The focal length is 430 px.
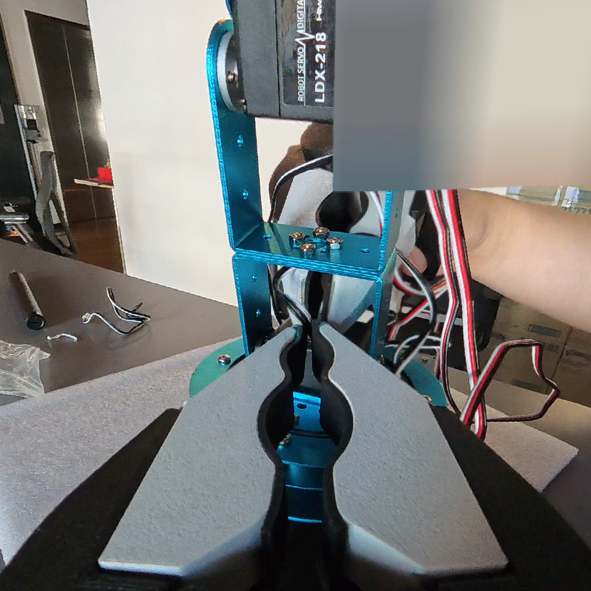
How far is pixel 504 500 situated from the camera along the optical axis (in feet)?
0.222

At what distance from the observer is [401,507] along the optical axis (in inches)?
2.65

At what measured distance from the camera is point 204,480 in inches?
2.93

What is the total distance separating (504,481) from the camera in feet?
0.234

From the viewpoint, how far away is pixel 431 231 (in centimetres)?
19.9

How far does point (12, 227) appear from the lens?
2.760 meters

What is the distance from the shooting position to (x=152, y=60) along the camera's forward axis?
3017 millimetres

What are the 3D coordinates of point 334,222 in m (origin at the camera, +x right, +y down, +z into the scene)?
(0.019, -0.031, 0.212)

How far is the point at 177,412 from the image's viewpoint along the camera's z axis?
93 mm

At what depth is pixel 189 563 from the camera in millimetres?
60
